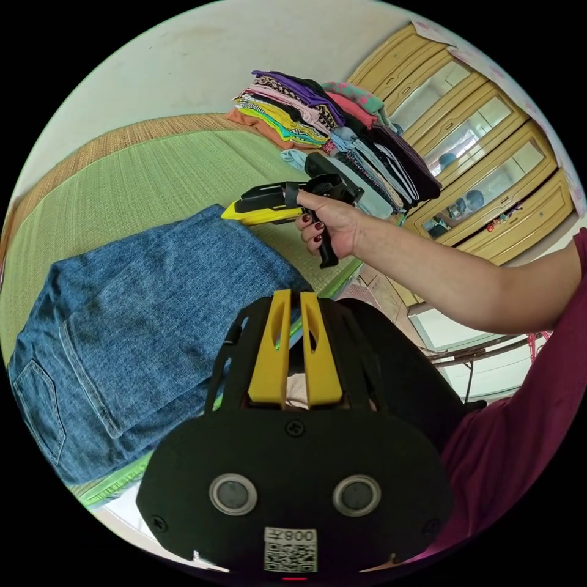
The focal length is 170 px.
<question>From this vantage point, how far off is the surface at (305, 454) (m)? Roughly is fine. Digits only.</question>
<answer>0.04</answer>
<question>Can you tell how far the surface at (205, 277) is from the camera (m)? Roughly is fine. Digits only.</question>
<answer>0.39</answer>
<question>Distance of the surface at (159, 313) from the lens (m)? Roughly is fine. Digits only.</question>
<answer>0.32</answer>
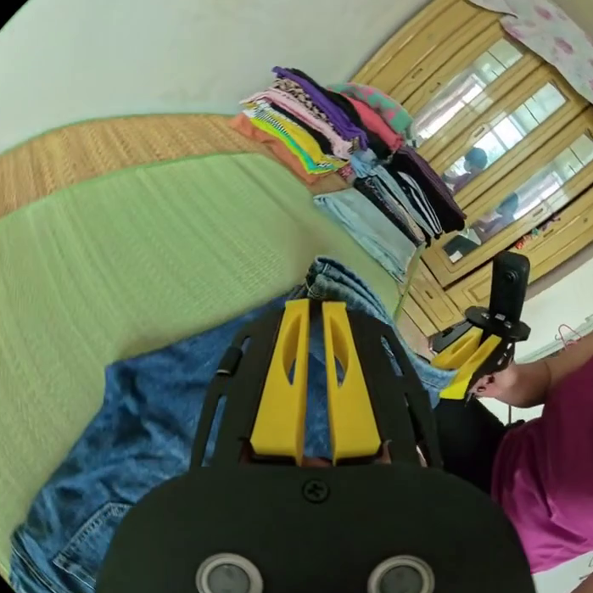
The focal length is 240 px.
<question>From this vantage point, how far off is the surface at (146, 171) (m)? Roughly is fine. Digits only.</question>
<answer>0.75</answer>
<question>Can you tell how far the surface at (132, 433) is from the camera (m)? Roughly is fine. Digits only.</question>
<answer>0.38</answer>
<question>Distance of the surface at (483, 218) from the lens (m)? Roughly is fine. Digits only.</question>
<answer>2.17</answer>
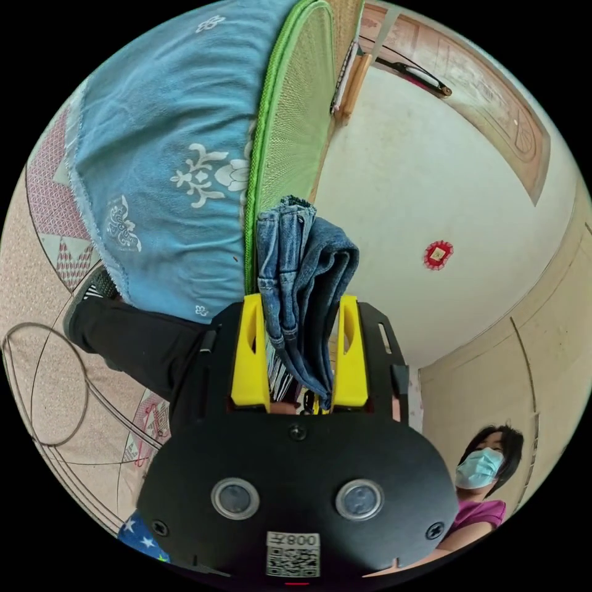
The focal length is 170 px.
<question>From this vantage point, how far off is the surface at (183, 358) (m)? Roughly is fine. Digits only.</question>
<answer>0.40</answer>
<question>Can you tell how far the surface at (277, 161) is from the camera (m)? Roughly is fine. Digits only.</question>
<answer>0.28</answer>
